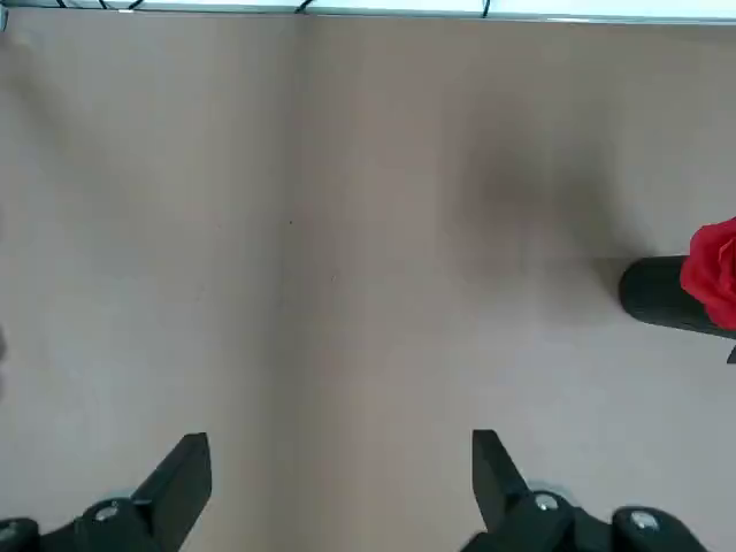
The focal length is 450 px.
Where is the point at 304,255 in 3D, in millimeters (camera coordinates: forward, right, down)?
(645, -94, -32)

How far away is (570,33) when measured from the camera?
2.107ft

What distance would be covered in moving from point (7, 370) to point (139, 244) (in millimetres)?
267

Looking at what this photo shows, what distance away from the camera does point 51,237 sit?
644 millimetres

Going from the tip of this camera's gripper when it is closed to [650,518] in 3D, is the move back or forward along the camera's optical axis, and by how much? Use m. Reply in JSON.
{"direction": "back", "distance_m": 0.068}

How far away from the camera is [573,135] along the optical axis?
644mm

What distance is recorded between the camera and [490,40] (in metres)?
0.64

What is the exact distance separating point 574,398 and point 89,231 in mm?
749

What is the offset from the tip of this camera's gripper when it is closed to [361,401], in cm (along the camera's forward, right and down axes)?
(49.2, -0.3, 12.6)

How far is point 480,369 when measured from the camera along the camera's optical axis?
2.123ft

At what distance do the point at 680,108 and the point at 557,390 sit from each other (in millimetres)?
448

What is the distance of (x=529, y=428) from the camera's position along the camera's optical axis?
25.50 inches

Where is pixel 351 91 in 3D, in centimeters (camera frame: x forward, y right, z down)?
(64.3, -2.6, -27.0)

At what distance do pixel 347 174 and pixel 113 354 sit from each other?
43.1 centimetres

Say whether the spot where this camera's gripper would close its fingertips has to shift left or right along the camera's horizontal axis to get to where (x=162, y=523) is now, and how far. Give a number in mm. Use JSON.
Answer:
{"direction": "left", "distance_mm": 43}

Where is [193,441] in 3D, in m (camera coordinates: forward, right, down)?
(0.142, -0.056, 0.052)

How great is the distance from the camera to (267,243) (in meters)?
0.65

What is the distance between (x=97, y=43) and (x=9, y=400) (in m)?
0.54

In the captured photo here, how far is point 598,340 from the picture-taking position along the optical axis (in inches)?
25.46

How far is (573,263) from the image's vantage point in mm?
646

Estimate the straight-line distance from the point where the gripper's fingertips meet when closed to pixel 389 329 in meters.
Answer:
0.49

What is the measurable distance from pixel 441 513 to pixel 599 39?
730 millimetres
